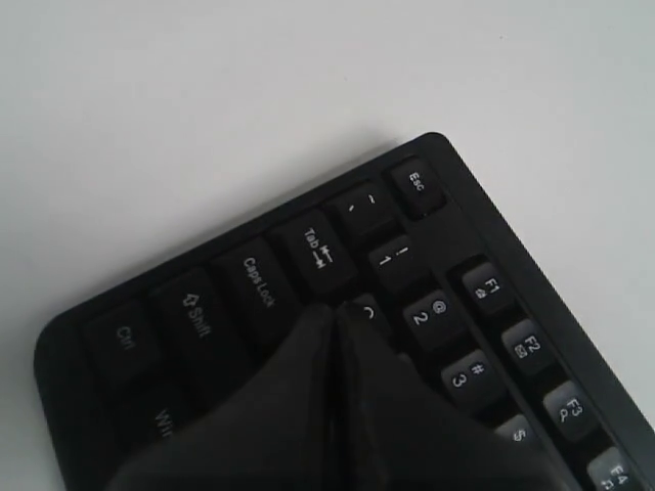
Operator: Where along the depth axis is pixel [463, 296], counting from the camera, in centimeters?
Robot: Measured from the camera, pixel [463, 296] is 14.8 centimeters away.
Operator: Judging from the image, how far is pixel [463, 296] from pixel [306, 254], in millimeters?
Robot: Measured in 3D, the distance from pixel [463, 296] to pixel [306, 254] is 47 millimeters.
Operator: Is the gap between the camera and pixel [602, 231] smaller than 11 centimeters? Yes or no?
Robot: no
